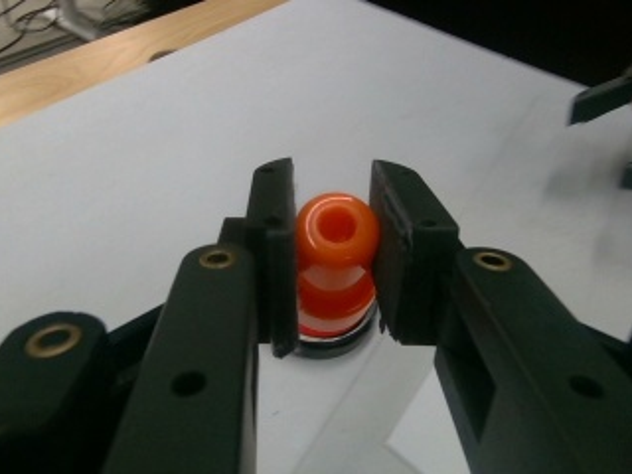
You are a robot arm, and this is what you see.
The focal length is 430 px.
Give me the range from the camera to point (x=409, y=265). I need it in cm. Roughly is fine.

8

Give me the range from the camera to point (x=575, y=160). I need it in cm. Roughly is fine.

37

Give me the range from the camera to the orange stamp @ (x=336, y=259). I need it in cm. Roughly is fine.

10

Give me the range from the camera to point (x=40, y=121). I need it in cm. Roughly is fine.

30

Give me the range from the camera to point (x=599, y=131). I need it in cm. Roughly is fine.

41

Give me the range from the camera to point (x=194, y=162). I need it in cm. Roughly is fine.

30

